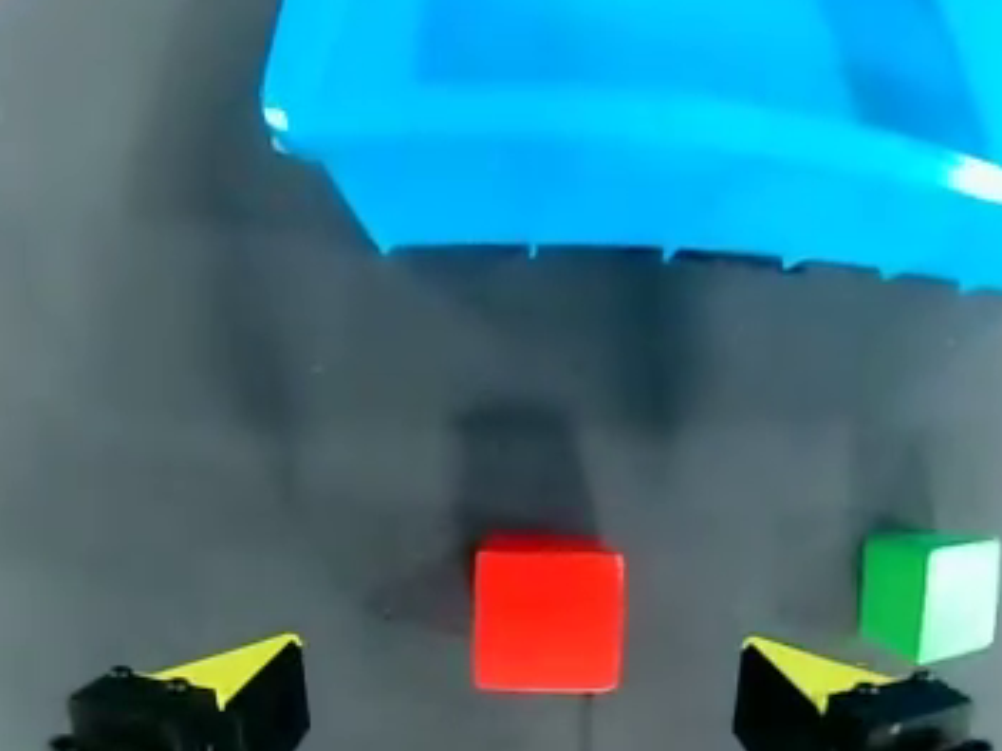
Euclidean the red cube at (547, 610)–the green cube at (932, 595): 9.4 centimeters
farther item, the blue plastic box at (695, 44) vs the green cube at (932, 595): The blue plastic box
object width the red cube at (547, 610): 2.9 centimeters
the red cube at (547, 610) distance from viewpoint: 11.3 centimeters
